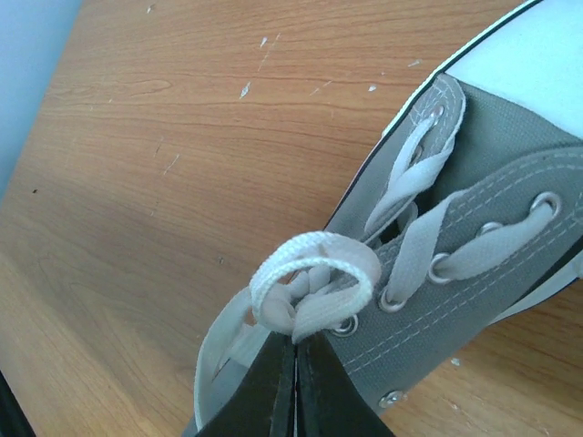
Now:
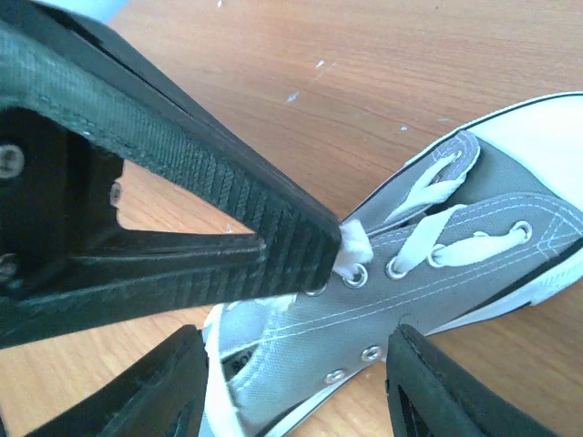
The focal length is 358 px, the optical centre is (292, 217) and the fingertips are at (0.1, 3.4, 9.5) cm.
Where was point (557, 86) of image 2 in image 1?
out of view
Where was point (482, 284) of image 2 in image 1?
[508, 285]
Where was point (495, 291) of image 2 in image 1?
[528, 286]
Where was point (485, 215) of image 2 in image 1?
[490, 199]
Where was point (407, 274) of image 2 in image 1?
[407, 302]
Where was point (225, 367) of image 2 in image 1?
out of view
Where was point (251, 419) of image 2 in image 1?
out of view
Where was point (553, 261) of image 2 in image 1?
out of view
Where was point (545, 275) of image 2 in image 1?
out of view
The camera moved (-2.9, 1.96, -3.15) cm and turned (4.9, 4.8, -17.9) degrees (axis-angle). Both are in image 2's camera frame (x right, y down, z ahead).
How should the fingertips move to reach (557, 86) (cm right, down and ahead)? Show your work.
In image 1: out of view, so can't triangulate
Estimated depth ≈ 20.5 cm
Right of the camera ≈ 15.4 cm
Down from the camera ≈ -7.6 cm
Offset = (right, down, depth) - fingertips = (15.4, -7.6, 20.5) - (0.1, 3.4, 9.5) = (15.3, -11.0, 11.0) cm
Would closing now pinch that exact spot? no
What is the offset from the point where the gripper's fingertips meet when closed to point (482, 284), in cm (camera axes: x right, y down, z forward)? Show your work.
In image 1: (508, 285)
Lens distortion: small
Without the rotation = (508, 285) rotated by (-4.9, -4.8, 17.9) degrees = (440, 371)
Disparity in y = 371 - 284 = 87 px
Pixels from centre = 371 - 217 = 154 px
Depth = (focal length · move down - pixels from centre · move ahead) / disparity = (358 · 1.96 - 154 · (-3.15)) / 87 = (701.68 - (-485.1)) / 87 = 1186.78 / 87 = 13.6 cm
Right of the camera = (x - centre x) · depth / focal length = (482 - 292) · 13.6 / 358 = 7.2 cm
Down from the camera = (y - centre y) · depth / focal length = (284 - 217) · 13.6 / 358 = 2.5 cm
Offset = (right, down, depth) - fingertips = (7.2, 2.5, 13.6) - (0.1, 3.4, 9.5) = (7.1, -0.9, 4.1) cm
Would closing now pinch that exact spot? no
